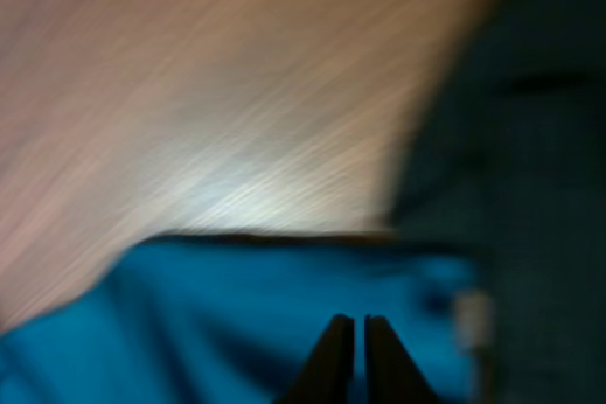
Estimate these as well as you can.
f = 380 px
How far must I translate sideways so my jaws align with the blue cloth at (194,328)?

0.105 m left

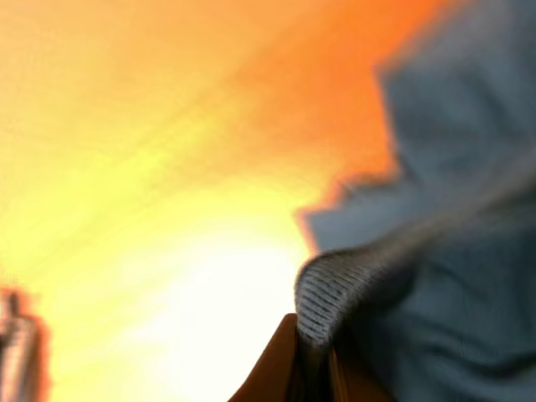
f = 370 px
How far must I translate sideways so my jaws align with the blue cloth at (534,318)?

0.142 m right

